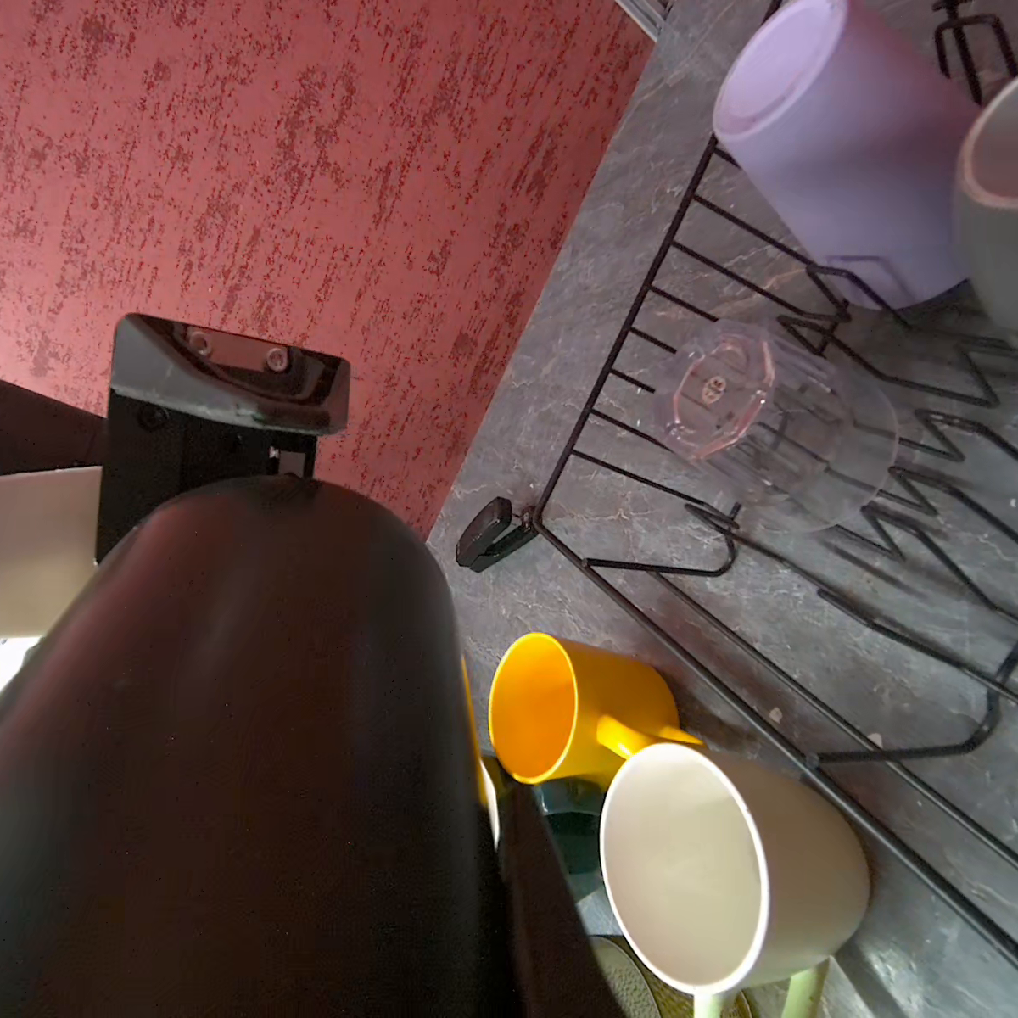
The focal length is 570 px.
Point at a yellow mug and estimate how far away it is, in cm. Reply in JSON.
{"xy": [582, 705], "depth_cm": 31.4}
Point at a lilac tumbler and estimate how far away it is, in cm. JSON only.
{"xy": [842, 121], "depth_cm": 23.1}
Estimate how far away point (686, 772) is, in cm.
27.3
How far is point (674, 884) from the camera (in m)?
0.269
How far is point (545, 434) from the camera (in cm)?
58.3
